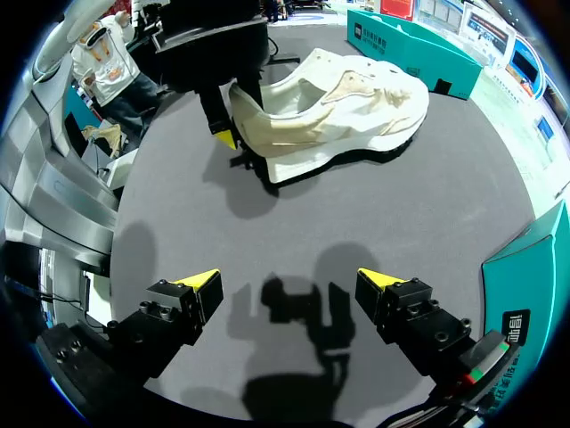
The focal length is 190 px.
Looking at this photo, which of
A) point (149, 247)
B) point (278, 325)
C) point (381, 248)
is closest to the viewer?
point (278, 325)

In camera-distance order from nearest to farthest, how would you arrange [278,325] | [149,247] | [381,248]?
1. [278,325]
2. [381,248]
3. [149,247]

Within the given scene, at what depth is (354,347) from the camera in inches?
6.01

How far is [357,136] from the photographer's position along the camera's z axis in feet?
0.666

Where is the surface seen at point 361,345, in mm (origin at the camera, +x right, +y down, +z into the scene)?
(79, 153, 152)

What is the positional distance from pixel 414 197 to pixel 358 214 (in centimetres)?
8.9

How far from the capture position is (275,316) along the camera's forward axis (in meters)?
0.179

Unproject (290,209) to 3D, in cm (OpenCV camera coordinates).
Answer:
(0.2, 0.5, 22.8)

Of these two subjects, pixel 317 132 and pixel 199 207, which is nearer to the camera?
pixel 317 132

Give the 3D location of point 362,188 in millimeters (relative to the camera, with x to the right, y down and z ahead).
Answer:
(95, -21, 229)

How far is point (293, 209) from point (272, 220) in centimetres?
2.8

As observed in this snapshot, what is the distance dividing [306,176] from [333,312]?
0.557 feet

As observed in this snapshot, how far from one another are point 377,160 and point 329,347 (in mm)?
246

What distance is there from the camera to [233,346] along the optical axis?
0.165 m

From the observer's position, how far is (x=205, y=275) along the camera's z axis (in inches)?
3.78

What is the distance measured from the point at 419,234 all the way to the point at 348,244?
3.79 inches

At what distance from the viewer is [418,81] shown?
0.197 metres

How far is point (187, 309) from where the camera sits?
6.4cm

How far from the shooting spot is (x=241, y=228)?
0.225 metres

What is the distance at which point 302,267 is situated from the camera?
0.198 meters

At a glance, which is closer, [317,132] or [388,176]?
[317,132]

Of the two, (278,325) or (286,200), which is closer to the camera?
(278,325)

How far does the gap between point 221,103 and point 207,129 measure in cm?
16.8
